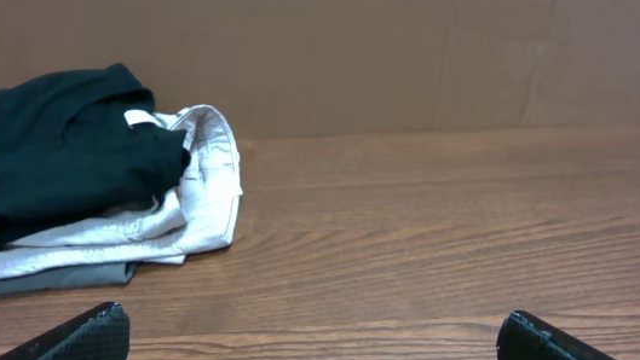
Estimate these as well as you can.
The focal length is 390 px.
how far away is pixel x=13, y=59 from the camera in this shot
1. 290 mm
2. 522 mm
-> 2.
What's the z-distance of pixel x=457, y=168 from the camera?
1. 779 mm
2. 516 mm
3. 1176 mm
4. 1775 mm
-> 2.
How far does pixel x=559, y=87 lie from the point of view of this shot?
1. 312 mm
2. 161 mm
3. 604 mm
4. 1168 mm
-> 3.
Need depth of pixel x=453, y=141 from the camera.
1. 346 mm
2. 588 mm
3. 1698 mm
4. 999 mm
-> 2.
